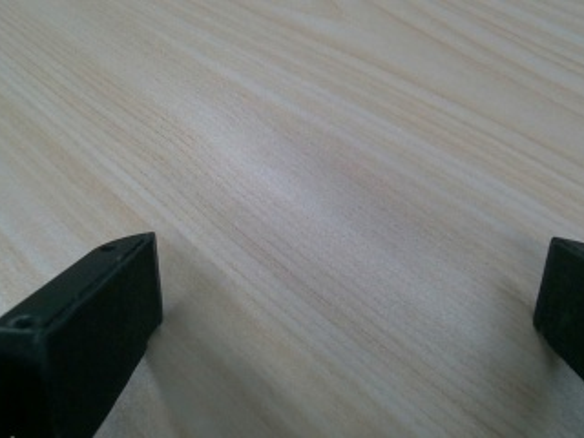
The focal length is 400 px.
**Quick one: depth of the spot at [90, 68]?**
About 14.0 cm.

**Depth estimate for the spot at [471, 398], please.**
About 8.8 cm.

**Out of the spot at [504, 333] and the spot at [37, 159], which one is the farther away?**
The spot at [37, 159].

